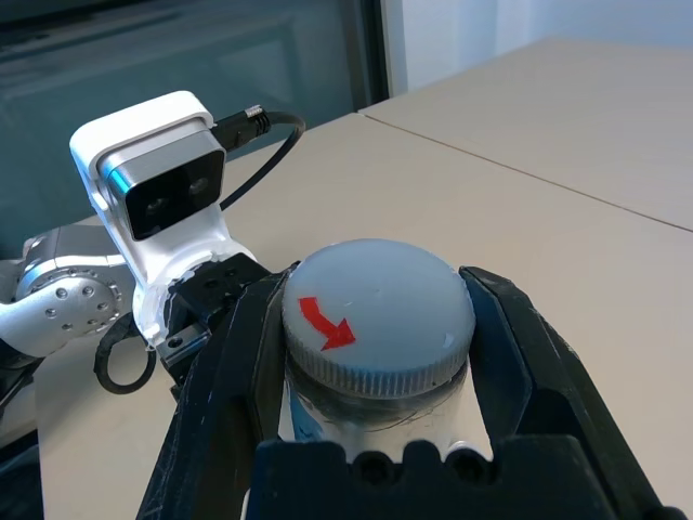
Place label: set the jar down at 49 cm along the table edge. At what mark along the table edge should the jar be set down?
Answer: At 49 cm
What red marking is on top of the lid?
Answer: Arrow
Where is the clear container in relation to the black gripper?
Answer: The clear container is between the black gripper's jaws.
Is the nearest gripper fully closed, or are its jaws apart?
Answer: Its jaws are apart, held open around a container.
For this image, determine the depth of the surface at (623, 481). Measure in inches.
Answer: 2.6 in
